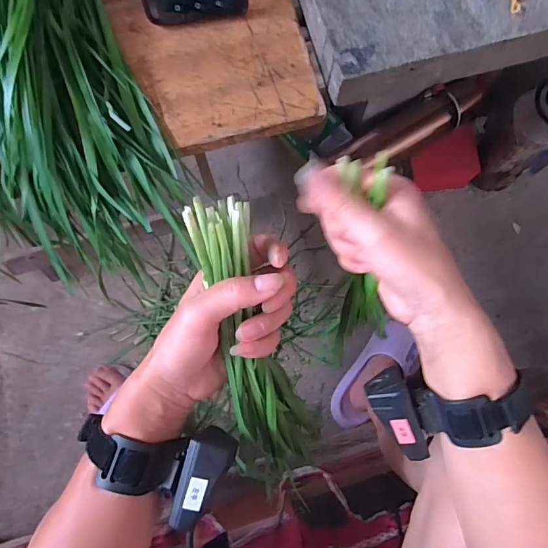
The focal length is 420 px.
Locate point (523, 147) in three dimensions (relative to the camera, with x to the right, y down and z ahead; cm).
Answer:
(43.5, -21.8, 71.5)

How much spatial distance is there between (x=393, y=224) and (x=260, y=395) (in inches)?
6.15

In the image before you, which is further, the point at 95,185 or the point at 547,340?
the point at 547,340

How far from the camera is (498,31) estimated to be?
32.3cm

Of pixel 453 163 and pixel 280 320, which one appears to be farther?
pixel 453 163

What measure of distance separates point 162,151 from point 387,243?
18.9 cm

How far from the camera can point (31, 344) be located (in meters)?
0.86

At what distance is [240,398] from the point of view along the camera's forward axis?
307 mm

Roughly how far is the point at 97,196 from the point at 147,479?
8.14 inches

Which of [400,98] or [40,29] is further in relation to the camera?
[400,98]

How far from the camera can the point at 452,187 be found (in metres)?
0.88

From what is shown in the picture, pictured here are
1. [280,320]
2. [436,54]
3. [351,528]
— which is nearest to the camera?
[280,320]

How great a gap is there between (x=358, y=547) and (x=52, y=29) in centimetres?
61.7

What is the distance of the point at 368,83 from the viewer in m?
0.33

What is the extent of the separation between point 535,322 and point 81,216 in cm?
81.3

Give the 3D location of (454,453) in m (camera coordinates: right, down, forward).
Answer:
(0.132, 0.131, 0.289)

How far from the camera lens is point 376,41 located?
0.32 metres

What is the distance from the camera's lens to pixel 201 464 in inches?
11.77

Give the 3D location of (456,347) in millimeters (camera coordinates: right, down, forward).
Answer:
(117, 47, 258)

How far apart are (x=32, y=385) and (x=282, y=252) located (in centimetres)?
77.1

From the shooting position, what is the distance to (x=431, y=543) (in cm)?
36.7

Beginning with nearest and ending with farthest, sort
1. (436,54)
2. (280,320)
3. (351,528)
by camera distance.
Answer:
(280,320)
(436,54)
(351,528)

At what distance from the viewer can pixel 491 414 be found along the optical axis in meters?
0.26
